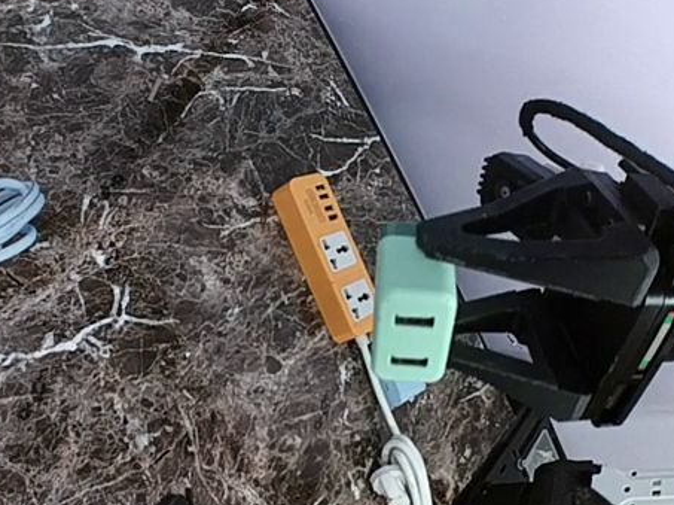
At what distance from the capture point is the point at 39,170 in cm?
34.3

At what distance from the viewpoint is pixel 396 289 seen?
0.156 m

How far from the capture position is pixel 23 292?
311 millimetres

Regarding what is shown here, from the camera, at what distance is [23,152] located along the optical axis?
1.108 ft

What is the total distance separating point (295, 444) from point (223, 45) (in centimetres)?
40.4

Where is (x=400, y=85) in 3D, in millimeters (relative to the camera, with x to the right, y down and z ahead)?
(86, -230, 676)

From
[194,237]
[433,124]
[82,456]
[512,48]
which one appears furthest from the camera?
[433,124]

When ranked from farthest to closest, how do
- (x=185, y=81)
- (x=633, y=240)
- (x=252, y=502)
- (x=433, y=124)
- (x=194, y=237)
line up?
(x=433, y=124), (x=185, y=81), (x=194, y=237), (x=252, y=502), (x=633, y=240)

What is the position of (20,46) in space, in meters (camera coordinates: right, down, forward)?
(-0.272, -0.172, 0.354)

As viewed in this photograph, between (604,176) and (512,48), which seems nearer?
(604,176)

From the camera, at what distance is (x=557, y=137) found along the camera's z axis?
558 millimetres

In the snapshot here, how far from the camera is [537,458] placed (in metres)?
0.624

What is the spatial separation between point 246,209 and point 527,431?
477mm

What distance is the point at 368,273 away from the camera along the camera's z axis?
539 mm

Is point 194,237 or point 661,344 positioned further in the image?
point 194,237

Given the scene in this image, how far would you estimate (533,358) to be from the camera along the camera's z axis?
199 mm

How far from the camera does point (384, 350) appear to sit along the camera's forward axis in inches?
6.54

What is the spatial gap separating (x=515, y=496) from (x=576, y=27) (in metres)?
0.530

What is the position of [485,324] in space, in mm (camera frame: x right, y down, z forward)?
(65, 31, 216)

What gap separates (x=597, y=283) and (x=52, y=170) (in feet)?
1.220

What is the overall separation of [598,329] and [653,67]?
1.451ft

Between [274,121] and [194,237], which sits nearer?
[194,237]

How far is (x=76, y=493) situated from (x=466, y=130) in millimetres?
584
